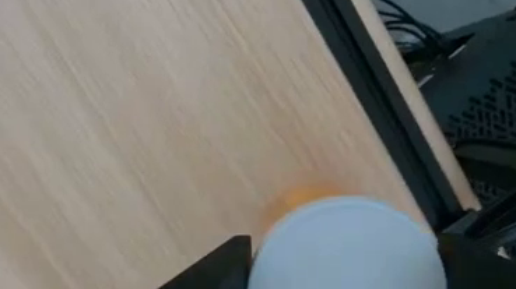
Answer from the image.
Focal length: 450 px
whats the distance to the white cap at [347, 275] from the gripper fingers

13 mm

